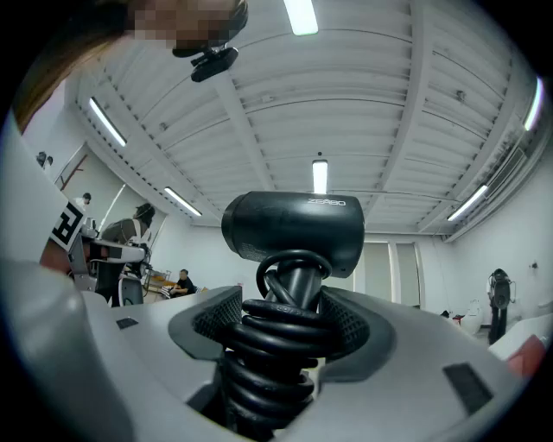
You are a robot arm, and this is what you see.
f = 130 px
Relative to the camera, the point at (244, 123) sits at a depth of 171.8 centimeters.
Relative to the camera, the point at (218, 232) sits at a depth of 543.0 centimeters.
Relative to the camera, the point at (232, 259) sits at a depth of 468.9 centimeters.
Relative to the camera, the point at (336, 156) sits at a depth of 209.2 centimeters.
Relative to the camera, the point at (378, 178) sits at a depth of 223.3 centimeters.
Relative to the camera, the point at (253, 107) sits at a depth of 158.6 centimeters.
